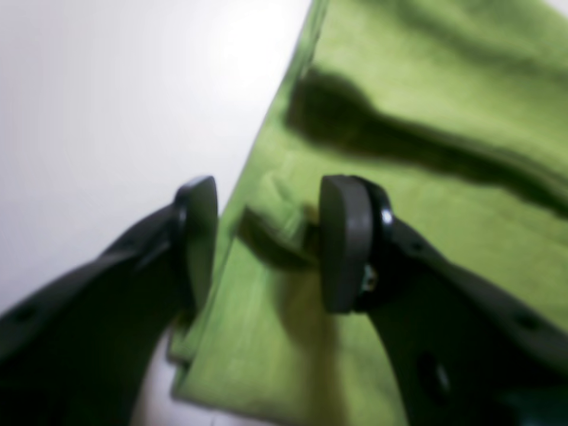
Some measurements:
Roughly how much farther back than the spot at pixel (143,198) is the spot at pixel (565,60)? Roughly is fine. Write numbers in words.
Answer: Three centimetres
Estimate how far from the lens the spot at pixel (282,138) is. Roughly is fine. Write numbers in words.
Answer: Fifteen centimetres
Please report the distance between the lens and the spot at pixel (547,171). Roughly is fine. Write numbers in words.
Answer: Sixteen centimetres
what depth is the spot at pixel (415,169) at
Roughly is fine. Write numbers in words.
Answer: Fifteen centimetres
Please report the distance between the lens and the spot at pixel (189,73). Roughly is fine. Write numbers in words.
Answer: Fourteen centimetres
